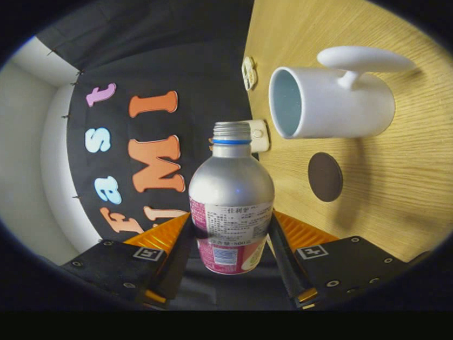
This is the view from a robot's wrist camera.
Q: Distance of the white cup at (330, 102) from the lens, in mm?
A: about 85mm
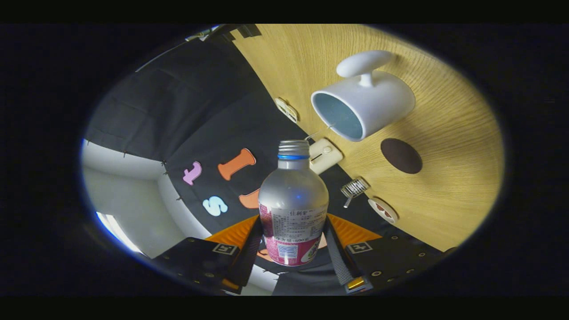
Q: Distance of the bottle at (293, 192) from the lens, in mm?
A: about 105mm
